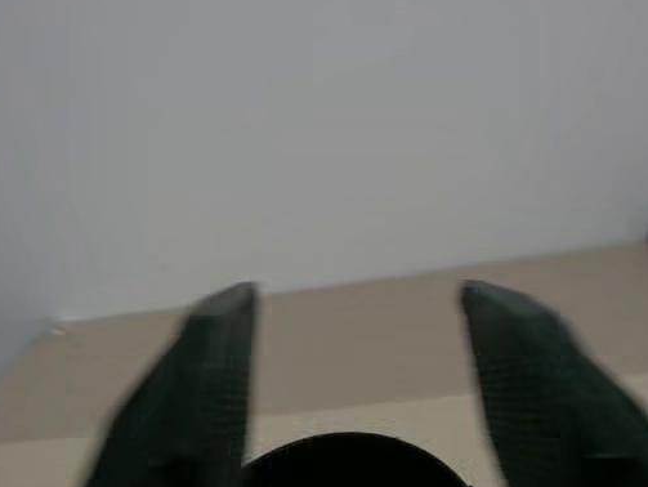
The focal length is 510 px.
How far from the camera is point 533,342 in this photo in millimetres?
74

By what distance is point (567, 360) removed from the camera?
0.230 ft

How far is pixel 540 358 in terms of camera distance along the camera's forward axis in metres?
0.071

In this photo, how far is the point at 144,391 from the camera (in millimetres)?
67

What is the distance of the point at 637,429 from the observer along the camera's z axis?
6.3cm

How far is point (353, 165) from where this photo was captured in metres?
0.487

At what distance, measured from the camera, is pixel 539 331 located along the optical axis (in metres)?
0.076

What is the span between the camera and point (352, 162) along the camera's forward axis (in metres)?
0.487

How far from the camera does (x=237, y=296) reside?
89 mm
